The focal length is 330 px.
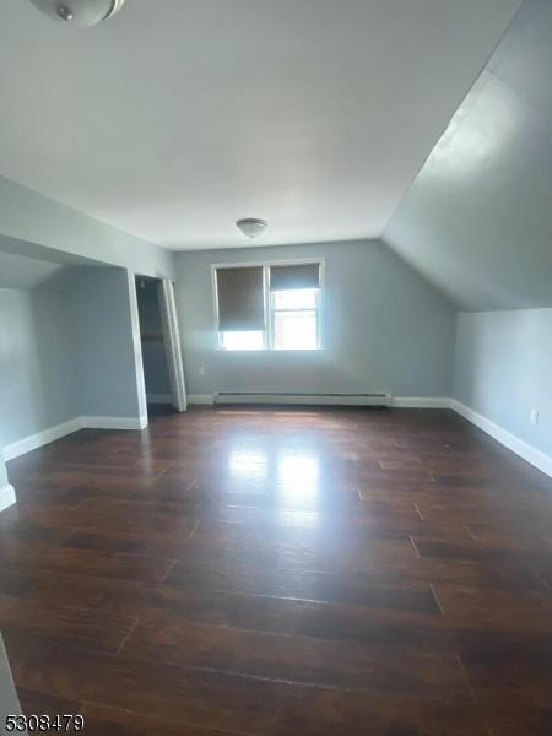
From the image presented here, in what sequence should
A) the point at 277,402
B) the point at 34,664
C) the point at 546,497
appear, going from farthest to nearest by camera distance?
the point at 277,402, the point at 546,497, the point at 34,664

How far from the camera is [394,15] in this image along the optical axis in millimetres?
1102

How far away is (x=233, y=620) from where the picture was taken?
1.41m

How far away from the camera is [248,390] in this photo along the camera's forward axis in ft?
16.5

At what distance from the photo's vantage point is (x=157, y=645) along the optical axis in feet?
4.29

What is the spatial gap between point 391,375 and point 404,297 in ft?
3.57

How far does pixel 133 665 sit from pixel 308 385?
385cm

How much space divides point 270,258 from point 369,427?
268 centimetres

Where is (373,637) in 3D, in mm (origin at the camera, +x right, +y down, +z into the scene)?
(392, 1082, 1320)

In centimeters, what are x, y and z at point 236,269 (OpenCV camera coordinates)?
(-59, -146, 487)

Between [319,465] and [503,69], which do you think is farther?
[319,465]

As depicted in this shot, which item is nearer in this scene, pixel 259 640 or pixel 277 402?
pixel 259 640

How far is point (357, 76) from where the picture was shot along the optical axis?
4.54 feet

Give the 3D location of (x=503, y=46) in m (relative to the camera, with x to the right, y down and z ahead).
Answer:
(0.83, -1.18, 1.20)

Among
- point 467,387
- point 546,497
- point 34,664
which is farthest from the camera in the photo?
point 467,387

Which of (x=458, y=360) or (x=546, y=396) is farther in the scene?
(x=458, y=360)

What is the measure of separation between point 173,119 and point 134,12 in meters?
0.58

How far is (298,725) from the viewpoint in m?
1.04

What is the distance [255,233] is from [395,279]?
211 cm

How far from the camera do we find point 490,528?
6.46 feet

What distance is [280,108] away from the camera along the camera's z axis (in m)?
1.59

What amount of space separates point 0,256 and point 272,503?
305 centimetres

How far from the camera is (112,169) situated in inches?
85.6
